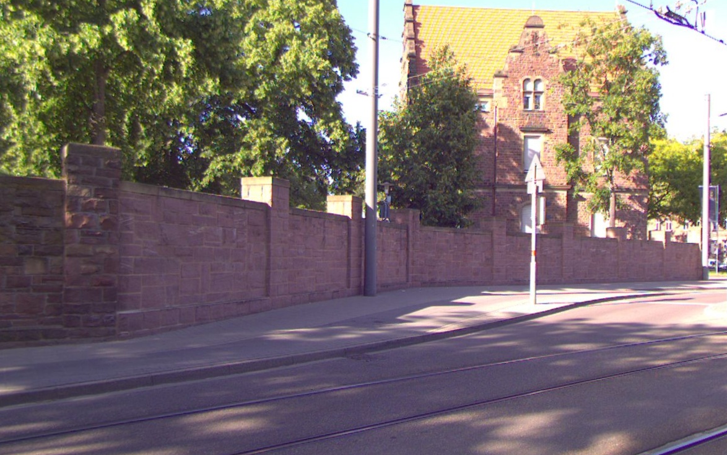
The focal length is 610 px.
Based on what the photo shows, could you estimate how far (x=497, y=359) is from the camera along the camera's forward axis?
856 cm

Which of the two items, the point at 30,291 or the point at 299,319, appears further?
the point at 299,319

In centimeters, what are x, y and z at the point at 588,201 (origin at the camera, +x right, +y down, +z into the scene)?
(1544, -173, 4159)

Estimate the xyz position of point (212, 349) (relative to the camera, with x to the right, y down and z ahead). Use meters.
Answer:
(-2.03, 1.58, 8.18)

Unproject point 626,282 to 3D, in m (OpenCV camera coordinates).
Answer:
(11.55, 2.32, 26.38)

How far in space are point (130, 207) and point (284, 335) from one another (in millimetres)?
3021

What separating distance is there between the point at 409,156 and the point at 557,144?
55.0 feet

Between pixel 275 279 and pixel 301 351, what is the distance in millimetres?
4692

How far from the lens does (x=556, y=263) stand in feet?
89.3

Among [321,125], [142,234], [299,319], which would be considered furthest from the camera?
[321,125]

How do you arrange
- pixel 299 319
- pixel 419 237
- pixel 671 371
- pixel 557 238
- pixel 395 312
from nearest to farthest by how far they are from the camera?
pixel 671 371 < pixel 299 319 < pixel 395 312 < pixel 419 237 < pixel 557 238

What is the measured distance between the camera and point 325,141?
119 ft

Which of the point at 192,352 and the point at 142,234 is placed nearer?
the point at 192,352

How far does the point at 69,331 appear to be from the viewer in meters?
8.81

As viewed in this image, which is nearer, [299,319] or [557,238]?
[299,319]

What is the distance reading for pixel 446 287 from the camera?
1959 centimetres

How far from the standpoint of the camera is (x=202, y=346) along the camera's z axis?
837 centimetres

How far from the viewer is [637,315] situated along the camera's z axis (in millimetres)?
14071

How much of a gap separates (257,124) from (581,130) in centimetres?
2457

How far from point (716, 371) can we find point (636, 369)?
0.97 metres

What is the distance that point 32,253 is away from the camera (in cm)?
865

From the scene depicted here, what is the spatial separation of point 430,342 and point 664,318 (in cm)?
661

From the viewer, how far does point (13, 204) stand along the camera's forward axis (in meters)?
8.53
